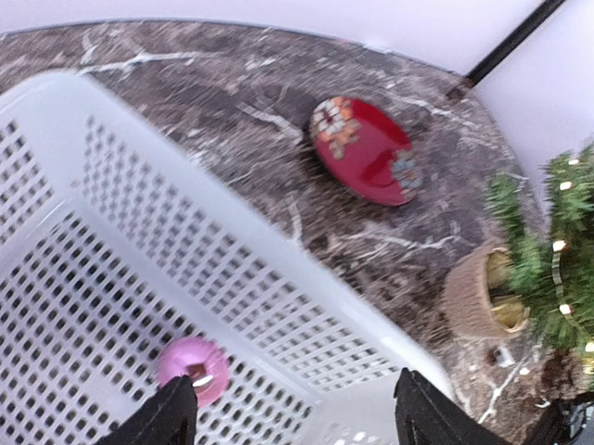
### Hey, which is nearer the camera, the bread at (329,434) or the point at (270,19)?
Not in this picture

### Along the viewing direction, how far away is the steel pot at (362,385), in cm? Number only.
No steel pot in this image

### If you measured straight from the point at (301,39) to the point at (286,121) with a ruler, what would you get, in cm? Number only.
19.3

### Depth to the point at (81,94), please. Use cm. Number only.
15.5

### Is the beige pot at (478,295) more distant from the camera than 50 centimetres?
No

